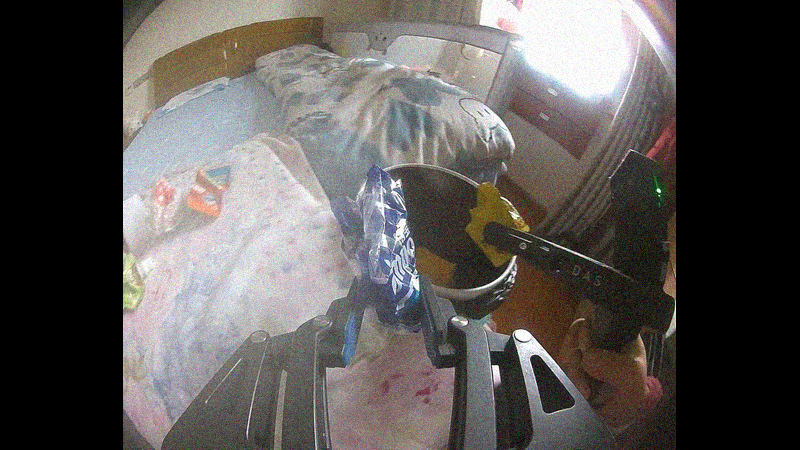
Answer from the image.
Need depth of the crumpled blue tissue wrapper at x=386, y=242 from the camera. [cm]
10.6 centimeters

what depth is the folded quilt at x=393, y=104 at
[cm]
40.9 centimeters

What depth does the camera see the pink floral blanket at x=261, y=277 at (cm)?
17.3 centimeters

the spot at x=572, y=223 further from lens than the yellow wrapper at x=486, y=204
yes

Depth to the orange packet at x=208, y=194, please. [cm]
20.1 centimeters

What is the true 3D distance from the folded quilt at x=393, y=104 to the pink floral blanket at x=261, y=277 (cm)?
41.4 centimeters

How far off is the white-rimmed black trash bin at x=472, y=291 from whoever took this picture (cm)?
17.6 centimeters

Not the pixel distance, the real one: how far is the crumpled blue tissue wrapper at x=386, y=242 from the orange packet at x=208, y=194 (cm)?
25.8 centimeters

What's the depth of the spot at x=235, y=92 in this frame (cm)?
87.7 centimeters

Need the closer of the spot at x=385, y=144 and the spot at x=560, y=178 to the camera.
the spot at x=385, y=144

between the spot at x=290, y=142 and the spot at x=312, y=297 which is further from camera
the spot at x=290, y=142

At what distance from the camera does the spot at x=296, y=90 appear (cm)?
55.8 centimeters

